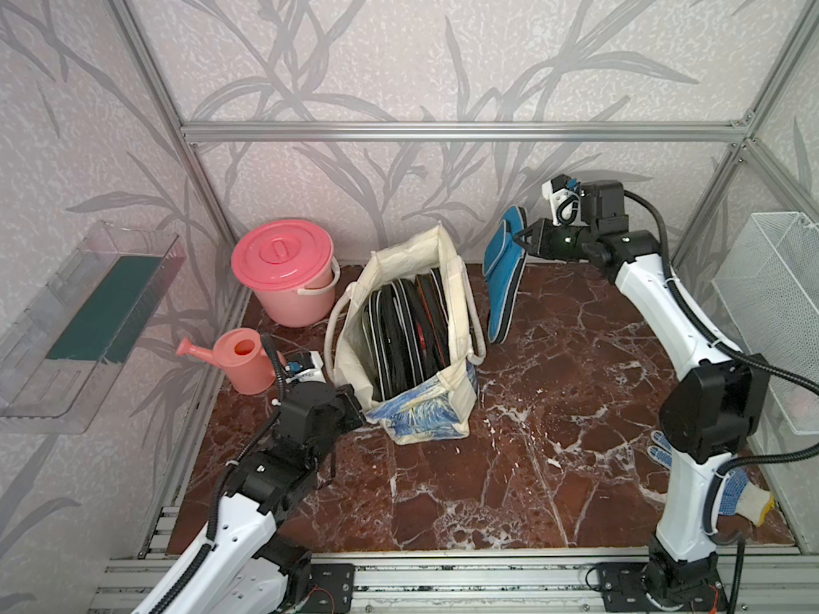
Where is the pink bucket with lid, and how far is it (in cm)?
(292, 268), 97.4 cm
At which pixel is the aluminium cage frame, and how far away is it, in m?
(235, 274), 0.967 m
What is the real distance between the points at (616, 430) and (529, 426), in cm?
17.7
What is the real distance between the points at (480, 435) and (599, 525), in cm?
26.5
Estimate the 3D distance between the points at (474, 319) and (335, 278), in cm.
34.3
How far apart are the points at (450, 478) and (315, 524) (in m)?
0.256
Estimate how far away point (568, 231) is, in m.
0.764
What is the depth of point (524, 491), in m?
0.855
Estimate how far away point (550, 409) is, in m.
0.963
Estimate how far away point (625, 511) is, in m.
0.839
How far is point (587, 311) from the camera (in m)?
1.128
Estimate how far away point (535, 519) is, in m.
0.825
